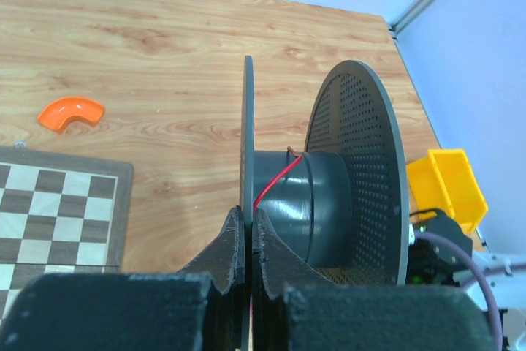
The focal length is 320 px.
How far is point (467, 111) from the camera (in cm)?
80.2
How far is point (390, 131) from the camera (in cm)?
13.4
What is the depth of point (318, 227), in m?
0.17
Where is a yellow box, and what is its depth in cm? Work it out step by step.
Position in the image: (447, 164)
Edges: (417, 204), (475, 180)
Apparent size = sqrt((475 - 417)^2 + (204 - 180)^2) = 63 px
Physical size ≈ 13.7 cm
Distance from the camera = focal length * physical size / apparent size = 320 * 13.7 / 63 = 69.6 cm
